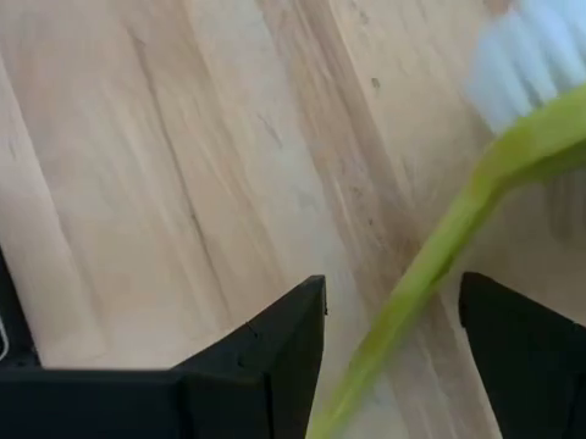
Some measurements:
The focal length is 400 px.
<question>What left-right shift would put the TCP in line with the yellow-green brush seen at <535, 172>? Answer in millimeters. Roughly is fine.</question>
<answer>Compared with the fingertips, the yellow-green brush seen at <535, 172> sits off to the side by 31 mm right.</answer>
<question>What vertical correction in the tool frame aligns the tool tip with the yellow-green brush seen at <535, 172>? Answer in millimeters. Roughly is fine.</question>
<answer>For the arm to point straight at the yellow-green brush seen at <535, 172>, its up/down shift in the gripper's own frame is 35 mm up.</answer>
